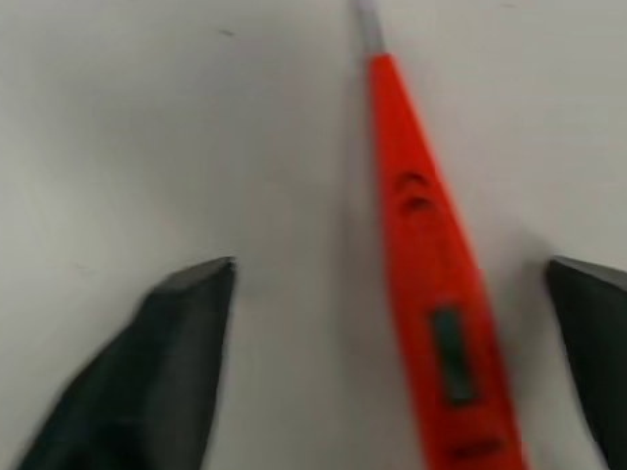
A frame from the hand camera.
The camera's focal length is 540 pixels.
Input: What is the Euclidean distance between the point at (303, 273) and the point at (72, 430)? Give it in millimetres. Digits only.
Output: 48
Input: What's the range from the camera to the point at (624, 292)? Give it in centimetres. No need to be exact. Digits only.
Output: 7
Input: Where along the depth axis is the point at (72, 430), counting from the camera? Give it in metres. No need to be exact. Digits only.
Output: 0.06
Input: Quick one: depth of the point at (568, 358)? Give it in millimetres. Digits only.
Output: 91
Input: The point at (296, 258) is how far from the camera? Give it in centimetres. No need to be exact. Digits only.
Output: 10
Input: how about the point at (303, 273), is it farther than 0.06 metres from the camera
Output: yep
